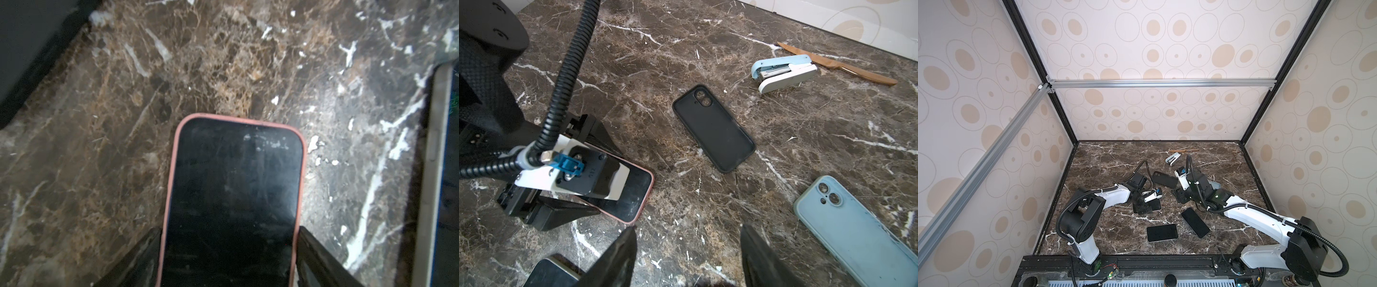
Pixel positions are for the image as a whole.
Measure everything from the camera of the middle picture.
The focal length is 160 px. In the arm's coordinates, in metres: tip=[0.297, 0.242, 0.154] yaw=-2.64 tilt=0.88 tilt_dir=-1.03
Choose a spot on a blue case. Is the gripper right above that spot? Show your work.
Blue case: pixel (856, 231)
Where the gripper would land: (692, 224)
Gap right in the image ≈ 0.216 m
Gap up in the image ≈ -0.010 m
Image right, in the arm's axes = (cos(yaw), sin(yaw)) = (cos(-2.64), sin(-2.64)) = (-0.877, -0.481)
Image up, in the arm's axes = (-sin(yaw), cos(yaw)) = (0.481, -0.877)
Move = gap right × image right + gap up × image up = 0.216 × (-0.877, -0.481) + (-0.010) × (0.481, -0.877) = (-0.194, -0.095) m
New position = tip + move = (0.297, 0.242) + (-0.194, -0.095) = (0.103, 0.147) m
Distance to move = √((-0.194)² + (-0.095)²) = 0.216 m
Lined up (within 0.02 m)? 0.216 ≥ 0.02, so no
